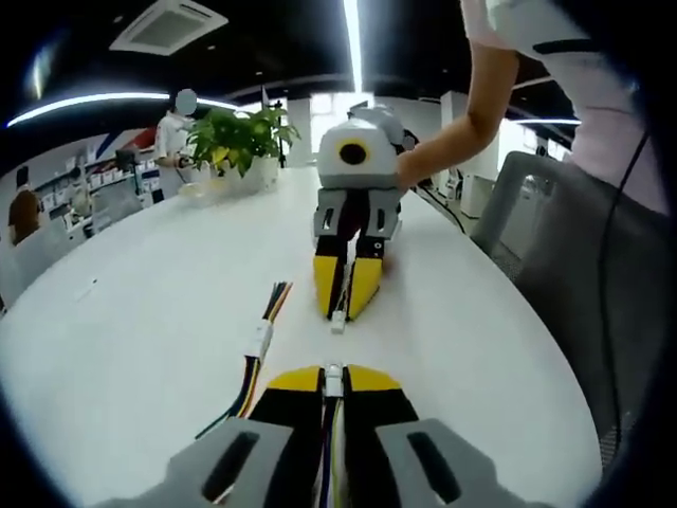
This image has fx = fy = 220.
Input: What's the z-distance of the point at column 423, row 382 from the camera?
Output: About 115 mm.
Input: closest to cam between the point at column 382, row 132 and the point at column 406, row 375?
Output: The point at column 406, row 375 is closer to the camera.
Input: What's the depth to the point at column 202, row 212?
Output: Approximately 524 mm.
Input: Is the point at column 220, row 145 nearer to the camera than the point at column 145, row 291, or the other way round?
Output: That's the point at column 145, row 291.
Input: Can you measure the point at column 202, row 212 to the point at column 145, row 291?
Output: About 399 mm apart.
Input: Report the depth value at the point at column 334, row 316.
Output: Close to 165 mm.
